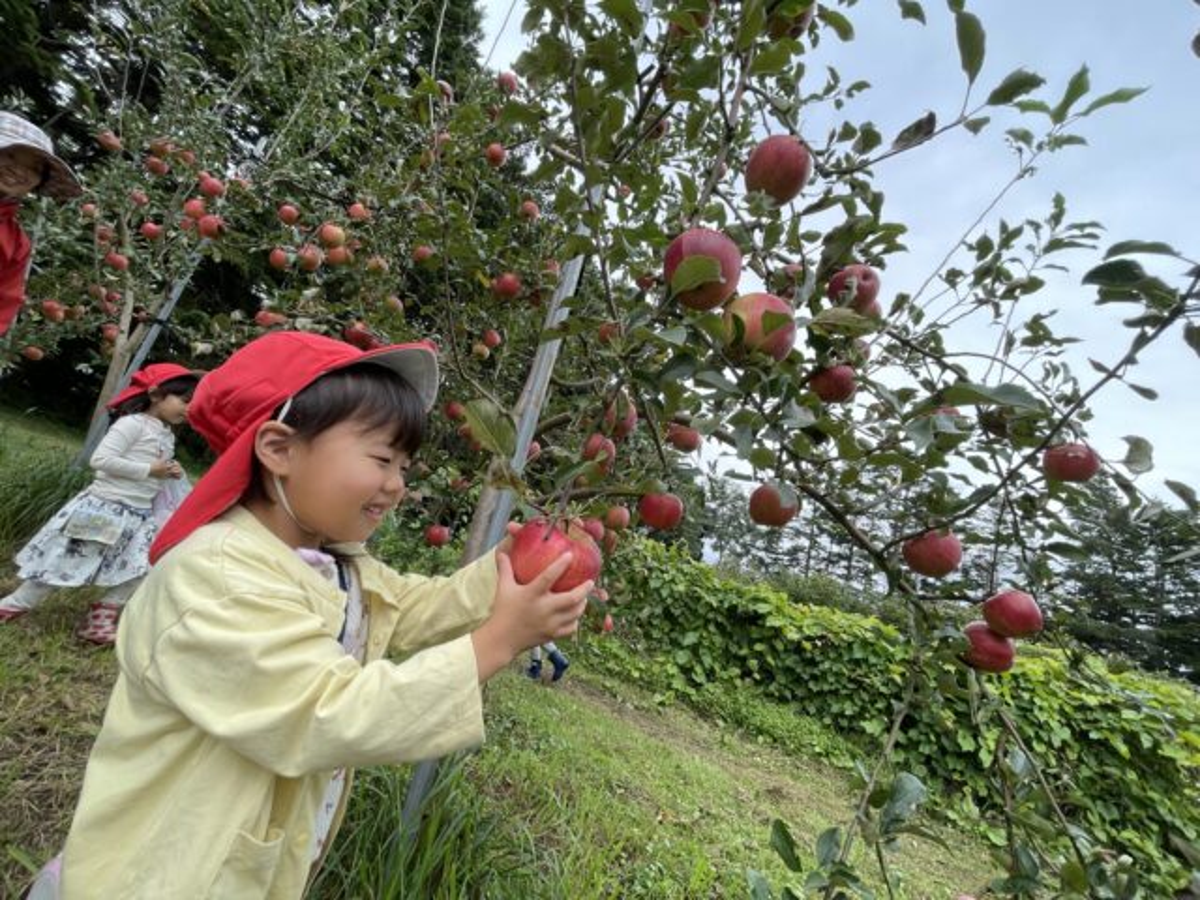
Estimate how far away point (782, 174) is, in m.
0.96
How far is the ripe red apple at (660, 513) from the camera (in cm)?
140.0
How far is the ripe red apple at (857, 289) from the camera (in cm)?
100.7
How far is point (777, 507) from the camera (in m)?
1.12
